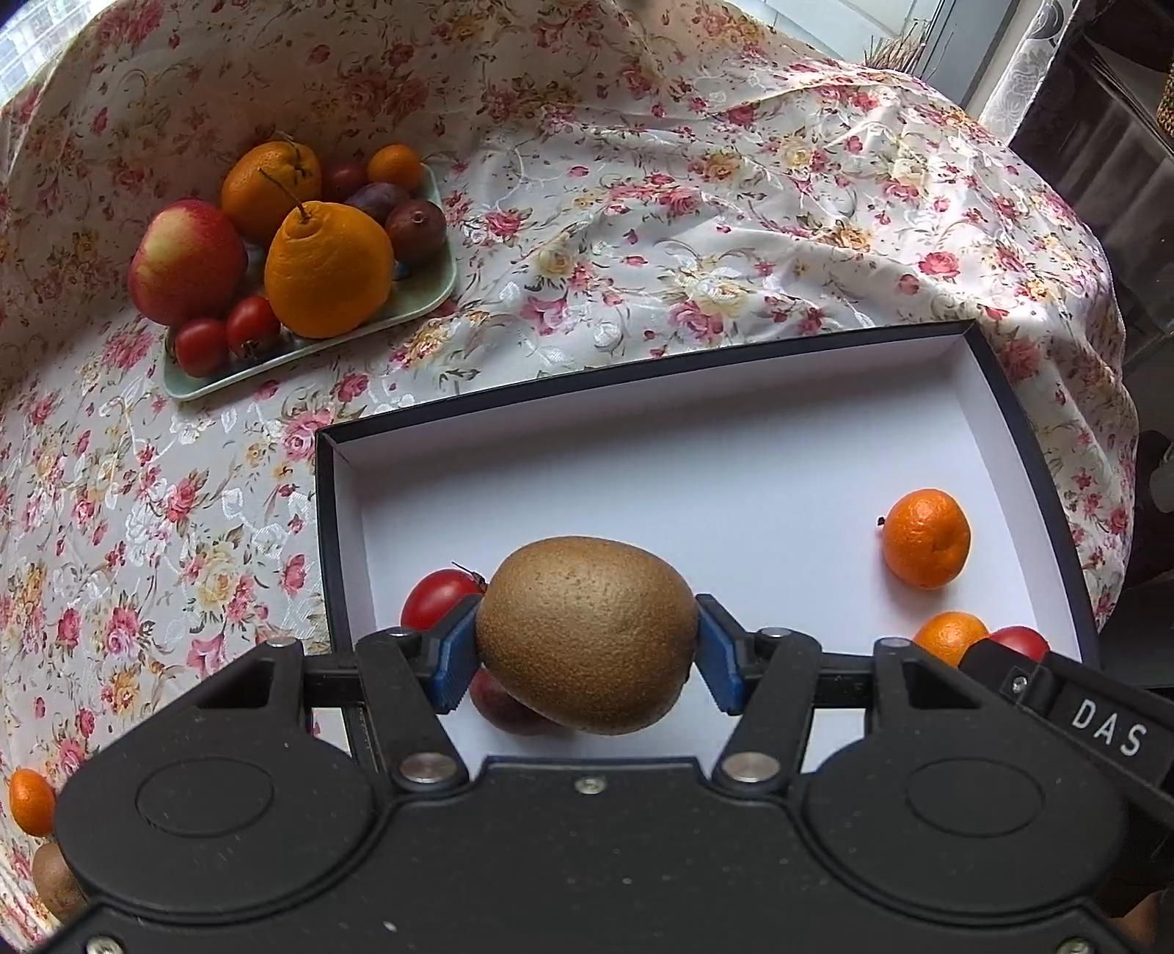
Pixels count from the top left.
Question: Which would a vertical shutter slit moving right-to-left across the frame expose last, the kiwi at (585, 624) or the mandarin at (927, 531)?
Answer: The kiwi

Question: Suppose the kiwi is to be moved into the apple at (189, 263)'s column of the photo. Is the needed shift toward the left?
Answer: Yes

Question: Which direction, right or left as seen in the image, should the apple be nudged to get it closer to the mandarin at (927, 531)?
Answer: Right

